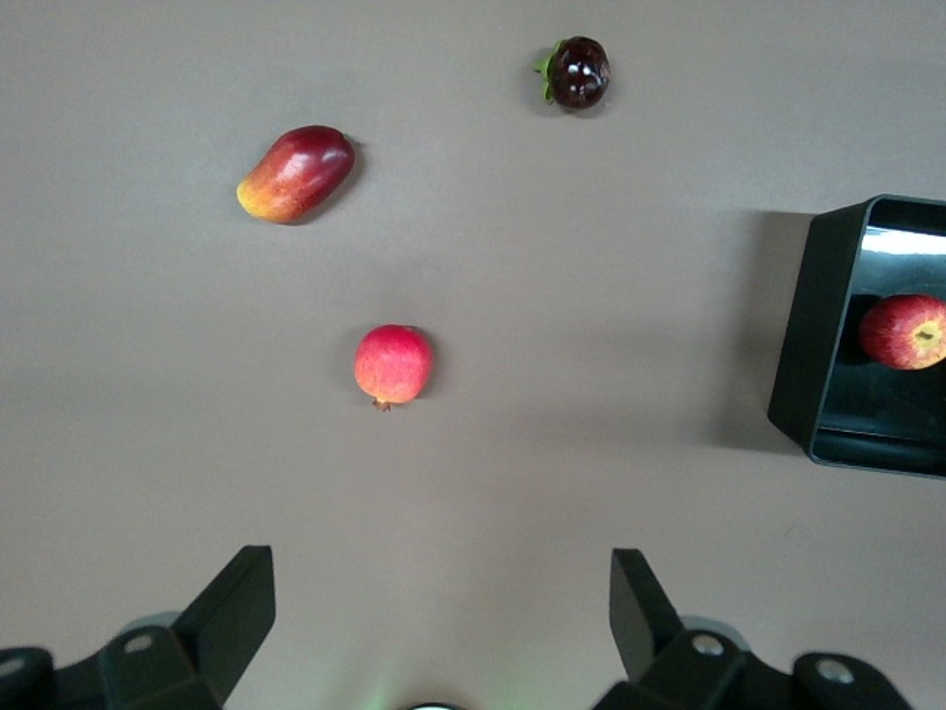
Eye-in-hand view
From the wrist cam's viewpoint, getting the tool on the plain red pomegranate means going up.
The lateral offset of the plain red pomegranate from the gripper fingertips is 2.9 inches to the left.
The approach depth from the fingertips to the plain red pomegranate is about 15.5 inches.
